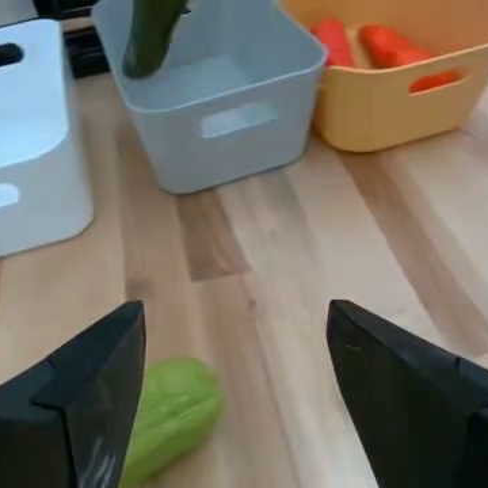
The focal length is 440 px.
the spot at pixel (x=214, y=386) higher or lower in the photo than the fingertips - Lower.
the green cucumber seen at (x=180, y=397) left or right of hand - Left.
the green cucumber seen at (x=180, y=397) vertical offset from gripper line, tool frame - Down: 7.9 cm.
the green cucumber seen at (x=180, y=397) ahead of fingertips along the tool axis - 6.7 cm.
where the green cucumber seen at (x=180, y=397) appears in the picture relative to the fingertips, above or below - Below.
